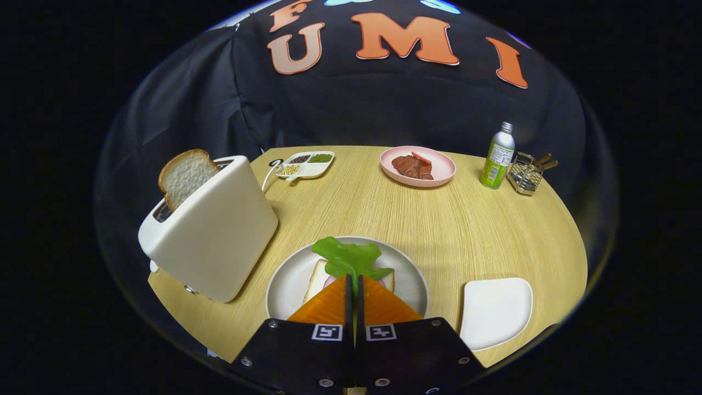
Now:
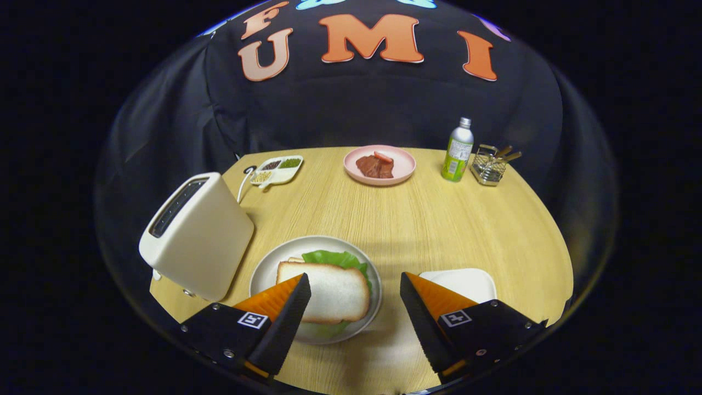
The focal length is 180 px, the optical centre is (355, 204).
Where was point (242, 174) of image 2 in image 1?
[267, 166]
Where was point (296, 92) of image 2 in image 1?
[329, 88]
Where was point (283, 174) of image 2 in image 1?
[312, 169]
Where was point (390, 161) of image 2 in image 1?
[429, 163]
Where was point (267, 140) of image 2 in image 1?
[294, 136]
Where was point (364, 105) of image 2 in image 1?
[400, 105]
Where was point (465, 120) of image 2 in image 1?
[507, 125]
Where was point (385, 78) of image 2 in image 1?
[420, 78]
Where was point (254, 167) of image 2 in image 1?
[281, 159]
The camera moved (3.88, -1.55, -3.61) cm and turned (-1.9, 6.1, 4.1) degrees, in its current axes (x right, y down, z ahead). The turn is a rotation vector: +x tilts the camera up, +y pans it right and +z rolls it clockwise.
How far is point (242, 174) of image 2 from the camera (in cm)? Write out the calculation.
Same point in image 1: (267, 166)
Lens distortion: too large to triangulate
Depth ≈ 55.0 cm
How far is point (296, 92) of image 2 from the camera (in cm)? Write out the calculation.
Same point in image 1: (329, 88)
Lens distortion: too large to triangulate
Depth ≈ 56.9 cm
